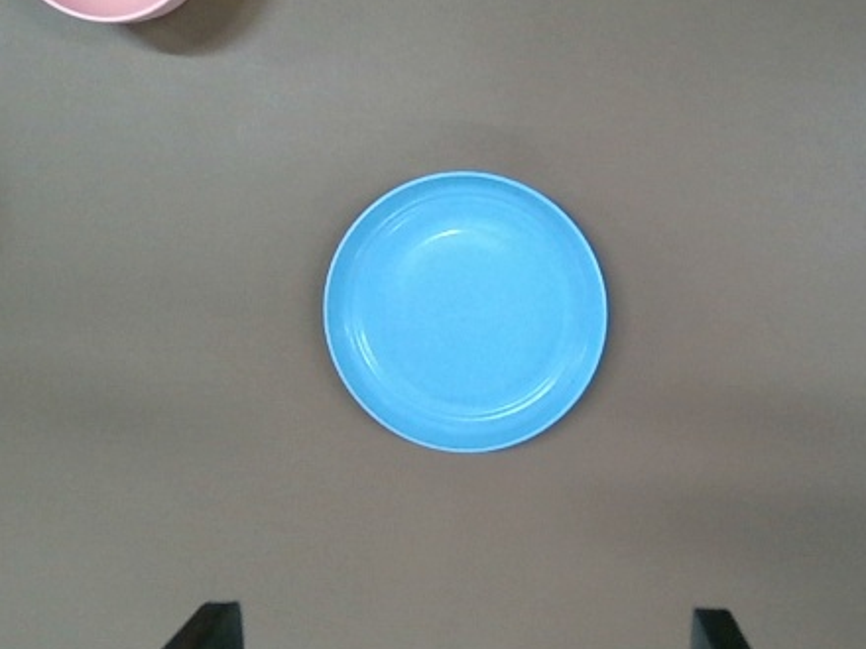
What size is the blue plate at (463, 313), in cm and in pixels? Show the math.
Physical size ≈ 20.1 cm
Opposite edges: (323, 311), (609, 311)
Size in the image = 609 - 323 = 286 px
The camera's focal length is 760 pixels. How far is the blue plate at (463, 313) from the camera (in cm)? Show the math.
Distance = focal length · physical size / size in the image = 760 · 20.1 / 286 = 53.4 cm
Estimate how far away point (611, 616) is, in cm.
60.0
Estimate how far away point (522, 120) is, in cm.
53.1
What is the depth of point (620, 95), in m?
0.53
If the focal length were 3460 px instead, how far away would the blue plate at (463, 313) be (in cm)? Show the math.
Distance = focal length · physical size / size in the image = 3460 · 20.1 / 286 = 243.2 cm
